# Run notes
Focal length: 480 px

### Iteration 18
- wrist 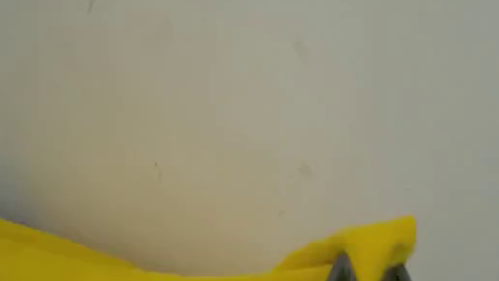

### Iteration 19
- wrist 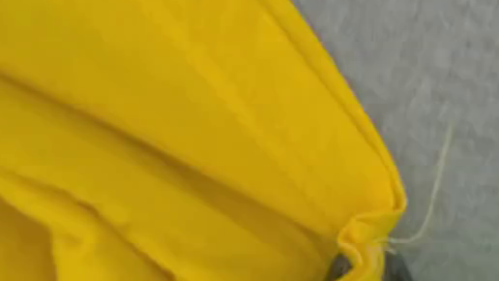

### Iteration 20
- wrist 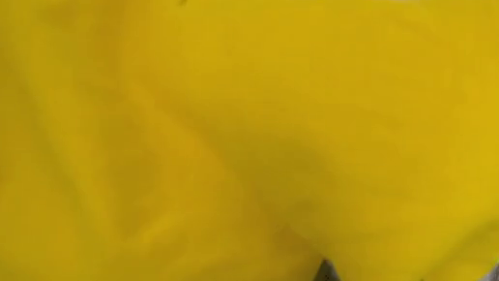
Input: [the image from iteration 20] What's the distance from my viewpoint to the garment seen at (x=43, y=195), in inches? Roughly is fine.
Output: The camera depth at the garment seen at (x=43, y=195) is 5 inches.
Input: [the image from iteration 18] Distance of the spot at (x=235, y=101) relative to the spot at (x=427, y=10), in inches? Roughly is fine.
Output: The straight-line distance between the spot at (x=427, y=10) and the spot at (x=235, y=101) is 6 inches.
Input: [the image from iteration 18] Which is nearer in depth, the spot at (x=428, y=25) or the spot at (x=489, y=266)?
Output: Between the spot at (x=428, y=25) and the spot at (x=489, y=266), the one closer to the camera is the spot at (x=428, y=25).
